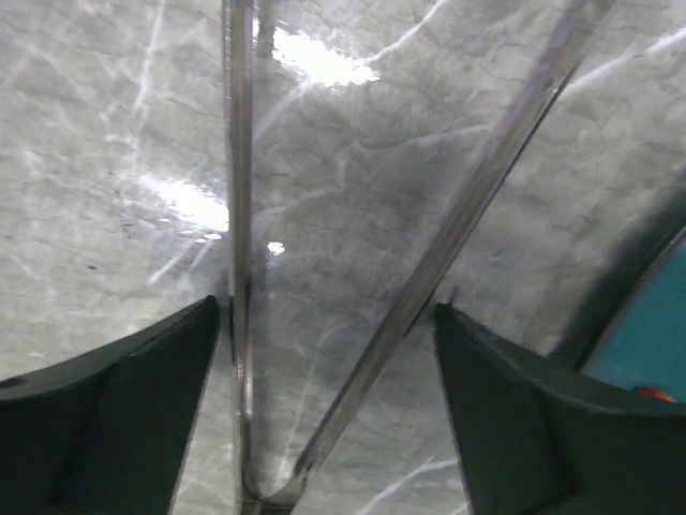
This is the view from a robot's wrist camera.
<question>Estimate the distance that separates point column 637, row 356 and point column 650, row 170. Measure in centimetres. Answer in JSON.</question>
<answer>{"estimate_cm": 6.2}</answer>
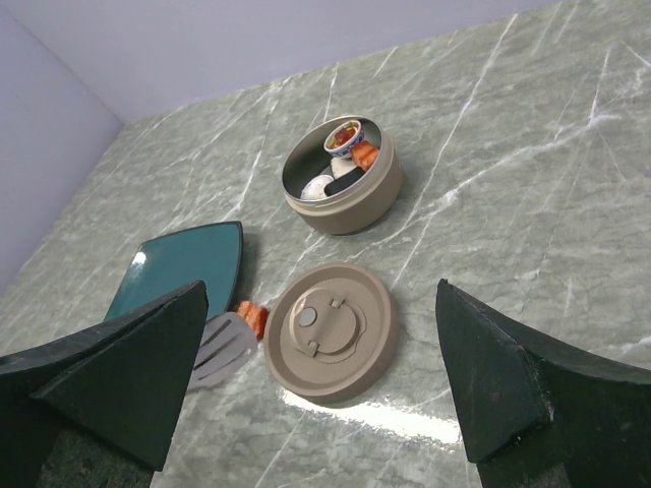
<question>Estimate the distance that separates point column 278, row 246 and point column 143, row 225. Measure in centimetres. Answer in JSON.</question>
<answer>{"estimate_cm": 26.9}</answer>
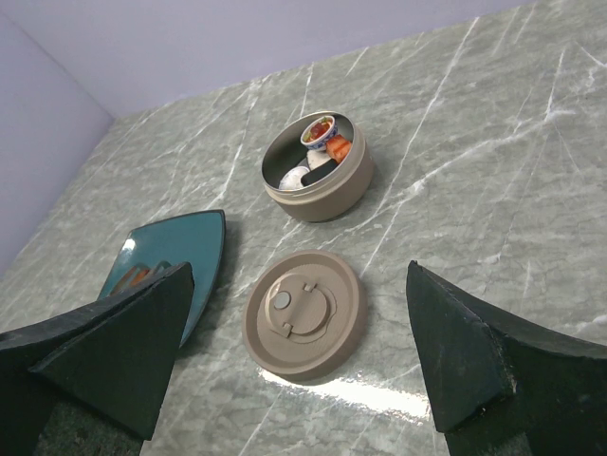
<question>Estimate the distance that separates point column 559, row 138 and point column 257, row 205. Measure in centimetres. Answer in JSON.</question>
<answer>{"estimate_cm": 31.6}</answer>
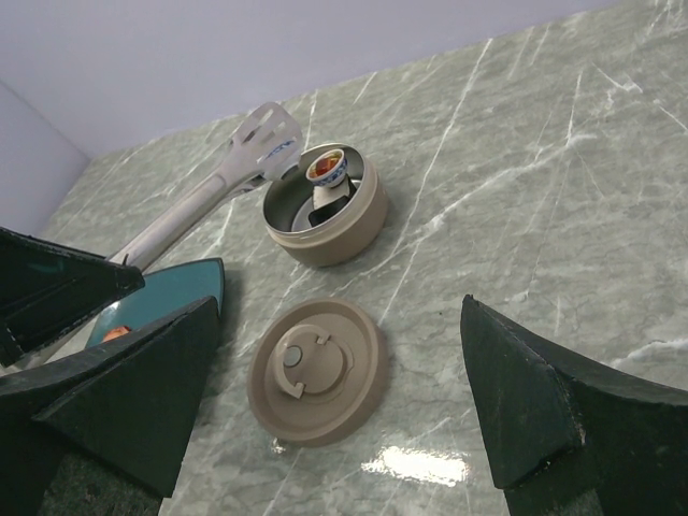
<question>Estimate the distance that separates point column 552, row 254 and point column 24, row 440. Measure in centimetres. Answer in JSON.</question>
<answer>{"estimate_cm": 31.9}</answer>
